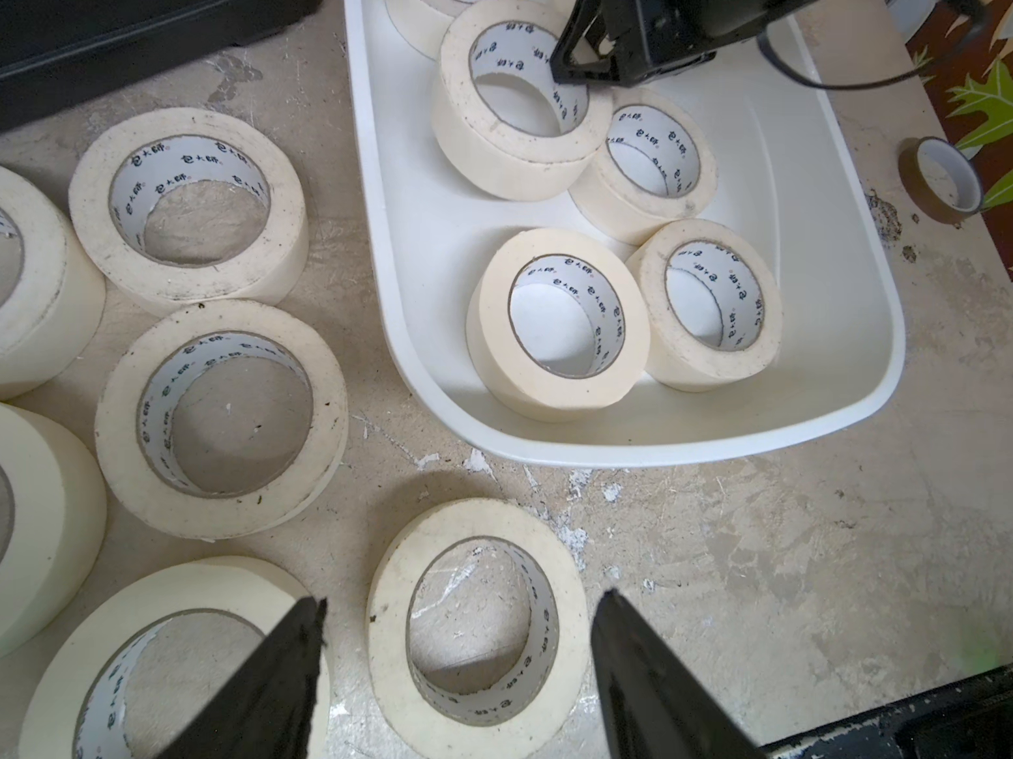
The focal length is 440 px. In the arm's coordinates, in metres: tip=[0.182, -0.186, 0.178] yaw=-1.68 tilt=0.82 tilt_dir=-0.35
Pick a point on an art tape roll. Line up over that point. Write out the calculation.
Art tape roll: at (65, 532)
Spot straight below the gripper: (402, 570)
Error right in the image: about -0.149 m
Error up in the image: about 0.017 m
Image right, in the arm's axes = (cos(yaw), sin(yaw)) = (cos(-1.68), sin(-1.68)) = (-0.109, -0.994)
Image up, in the arm's axes = (-sin(yaw), cos(yaw)) = (0.994, -0.109)
Move = error right * image right + error up * image up = -0.149 * (-0.109, -0.994) + 0.017 * (0.994, -0.109) = (0.033, 0.146) m
New position = tip + move = (0.182, -0.186) + (0.033, 0.146) = (0.215, -0.040) m
Distance to move = sqrt(0.033^2 + 0.146^2) = 0.150 m
Already lined up (within 0.02 m)? 0.150 >= 0.02, so no
